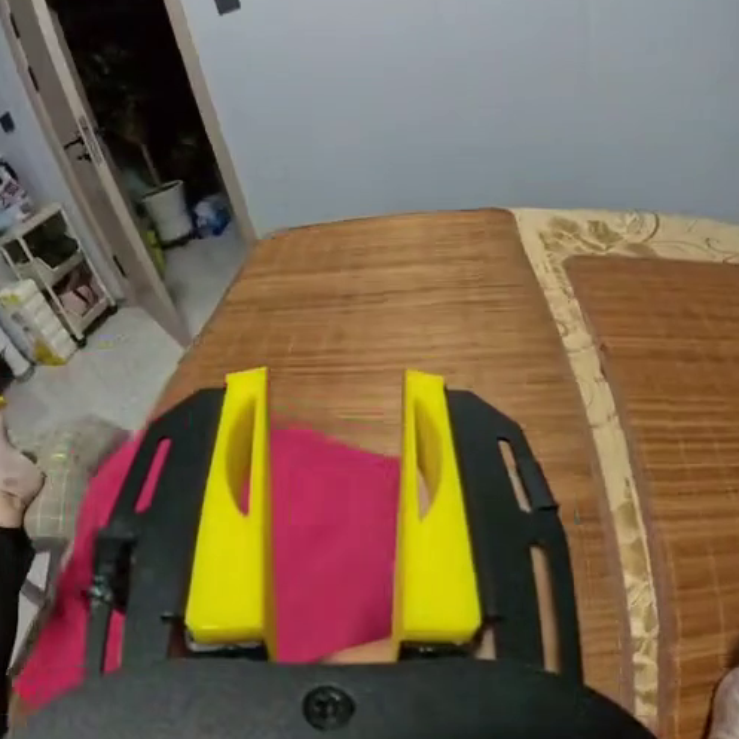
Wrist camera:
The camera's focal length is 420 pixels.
The actual distance between the surface at (9, 213) and the surface at (412, 241) is close to 2411 mm.
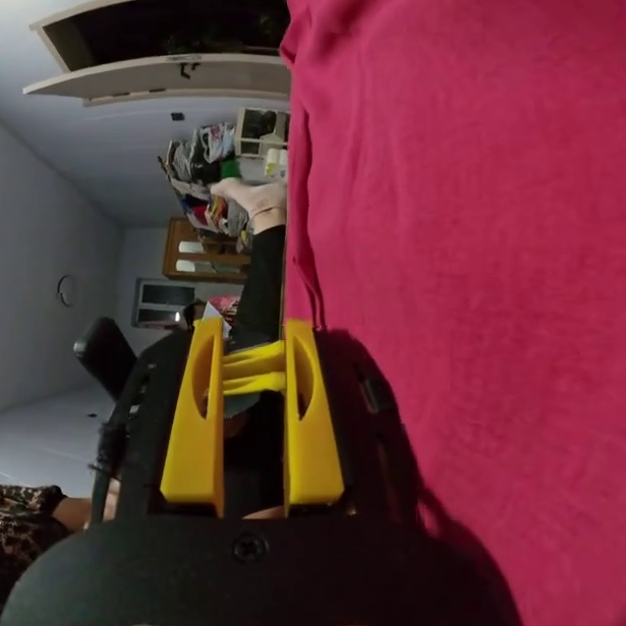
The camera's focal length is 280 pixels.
The actual distance between the surface at (180, 294) and the surface at (51, 123) is close to 3585 mm.
